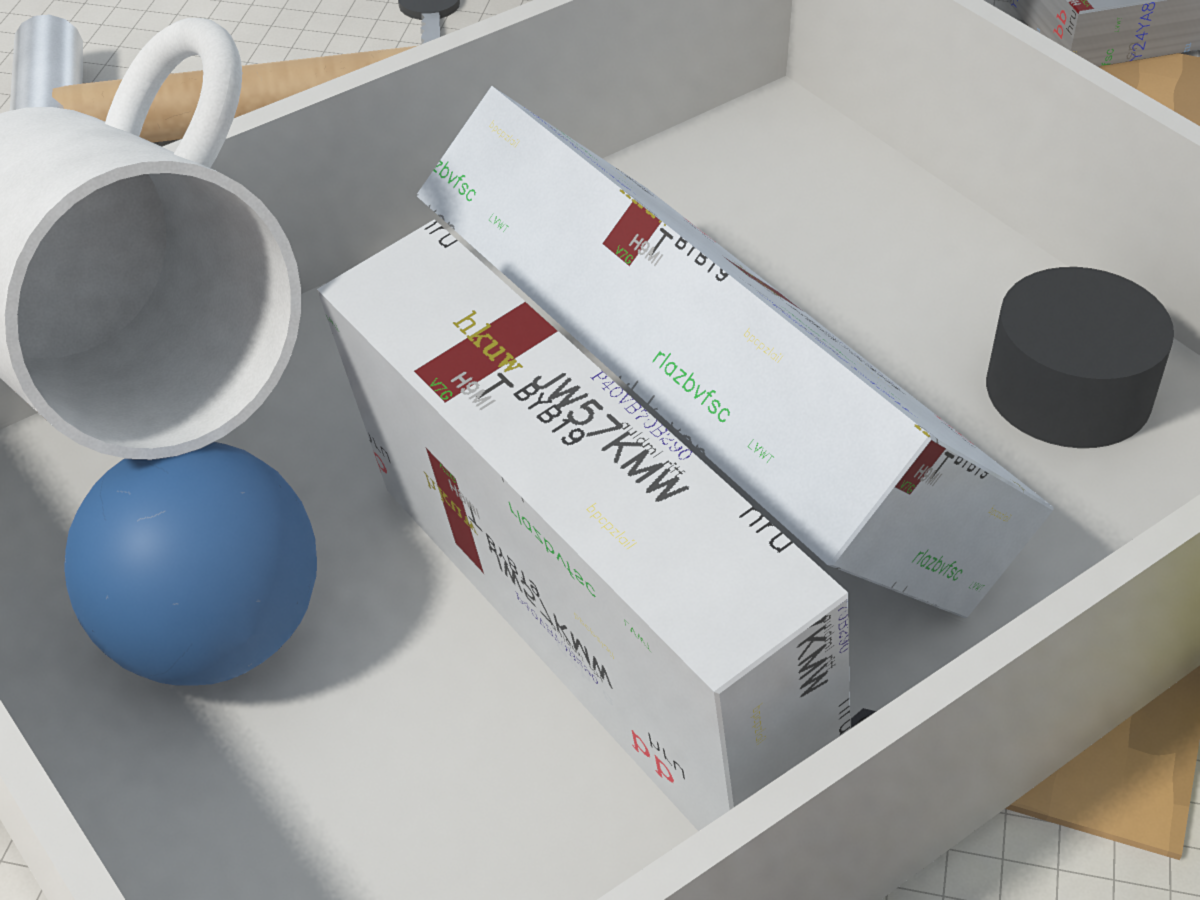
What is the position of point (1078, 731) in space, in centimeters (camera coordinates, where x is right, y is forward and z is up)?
(12.6, 46.0, -7.4)

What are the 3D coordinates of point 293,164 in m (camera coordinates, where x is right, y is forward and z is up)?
(-0.100, 0.568, 0.093)

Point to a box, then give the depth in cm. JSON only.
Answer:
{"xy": [735, 364], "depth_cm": 45.6}

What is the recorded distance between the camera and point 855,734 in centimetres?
38.6

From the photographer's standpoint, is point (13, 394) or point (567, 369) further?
point (13, 394)

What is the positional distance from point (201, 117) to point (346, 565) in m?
0.14

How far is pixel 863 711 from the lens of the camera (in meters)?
0.47

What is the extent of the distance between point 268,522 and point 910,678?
7.15 inches

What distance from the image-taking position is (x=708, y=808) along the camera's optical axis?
1.414 feet

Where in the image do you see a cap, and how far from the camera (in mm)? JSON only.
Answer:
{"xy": [1078, 356], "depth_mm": 534}

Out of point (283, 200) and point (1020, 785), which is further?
point (283, 200)

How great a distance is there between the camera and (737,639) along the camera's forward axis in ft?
1.25

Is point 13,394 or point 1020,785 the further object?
point 13,394

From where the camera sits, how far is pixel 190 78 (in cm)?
66.1

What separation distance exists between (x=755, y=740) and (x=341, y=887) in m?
0.12

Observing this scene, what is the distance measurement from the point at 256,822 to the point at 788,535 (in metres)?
0.18

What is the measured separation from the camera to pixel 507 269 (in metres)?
0.51

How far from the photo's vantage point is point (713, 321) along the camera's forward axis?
0.46 metres

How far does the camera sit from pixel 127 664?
45.8 cm
